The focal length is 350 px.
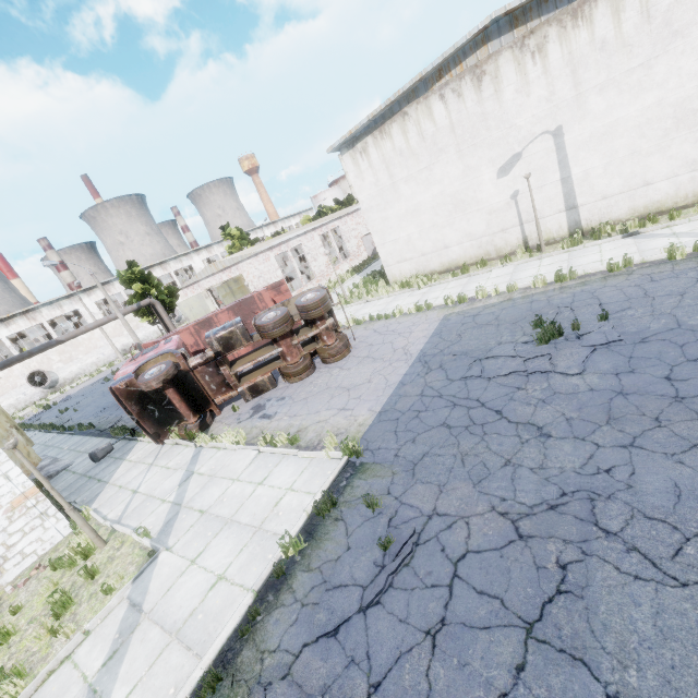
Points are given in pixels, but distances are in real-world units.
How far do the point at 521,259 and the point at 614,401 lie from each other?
36.7 feet

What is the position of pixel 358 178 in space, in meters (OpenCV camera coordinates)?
(0.50, -9.12, 18.64)

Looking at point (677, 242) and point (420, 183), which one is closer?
point (677, 242)

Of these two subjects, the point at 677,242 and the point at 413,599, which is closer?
the point at 413,599

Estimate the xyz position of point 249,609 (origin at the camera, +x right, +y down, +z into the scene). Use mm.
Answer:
(-1489, 3881, 5207)

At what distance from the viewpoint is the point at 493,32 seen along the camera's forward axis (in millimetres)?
13281

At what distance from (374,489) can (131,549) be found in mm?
6040

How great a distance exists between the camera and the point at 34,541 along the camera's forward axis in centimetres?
936

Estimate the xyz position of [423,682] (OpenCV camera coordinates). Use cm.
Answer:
(81, 363, 380)

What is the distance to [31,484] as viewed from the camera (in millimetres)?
9445

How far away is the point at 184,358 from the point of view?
42.7 ft

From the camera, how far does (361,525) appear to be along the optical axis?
19.6 ft

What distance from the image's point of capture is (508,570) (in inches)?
175

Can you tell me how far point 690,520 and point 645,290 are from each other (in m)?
7.17

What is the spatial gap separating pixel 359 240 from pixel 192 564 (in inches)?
1330

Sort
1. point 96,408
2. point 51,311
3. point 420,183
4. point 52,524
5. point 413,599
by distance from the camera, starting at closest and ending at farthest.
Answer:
1. point 413,599
2. point 52,524
3. point 420,183
4. point 96,408
5. point 51,311

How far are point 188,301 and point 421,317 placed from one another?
2446 centimetres

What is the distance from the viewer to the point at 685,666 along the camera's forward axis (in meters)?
3.16

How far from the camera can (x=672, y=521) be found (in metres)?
4.21

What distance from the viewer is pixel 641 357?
22.9 feet

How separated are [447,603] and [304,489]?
3.81 metres

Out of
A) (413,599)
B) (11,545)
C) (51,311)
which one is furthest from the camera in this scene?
(51,311)

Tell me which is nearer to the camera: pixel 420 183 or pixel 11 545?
pixel 11 545
